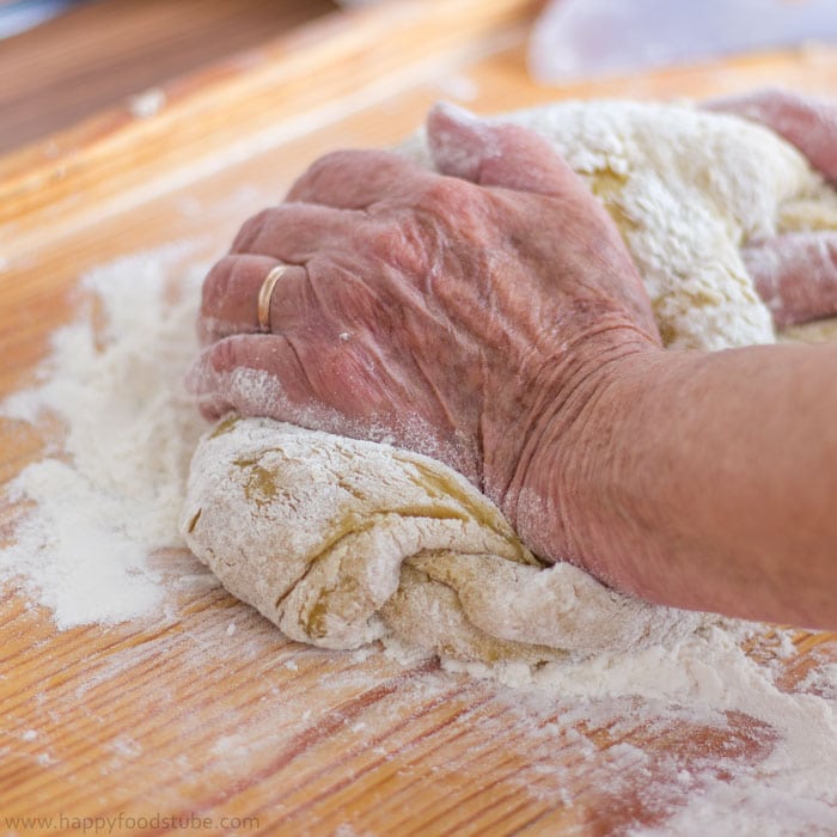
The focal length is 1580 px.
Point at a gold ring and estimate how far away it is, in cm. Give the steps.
Location: (268, 295)
Endpoints: (260, 328), (278, 264)
Size in pixels = √((278 - 260)² + (328 - 264)²) = 66 px
Real size ≈ 1.9 cm
Depth = focal length × real size / size in pixels = 1580 × 1.9 / 66 = 45.5 cm
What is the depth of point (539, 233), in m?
0.45
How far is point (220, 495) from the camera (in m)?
0.43
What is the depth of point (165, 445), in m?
0.49
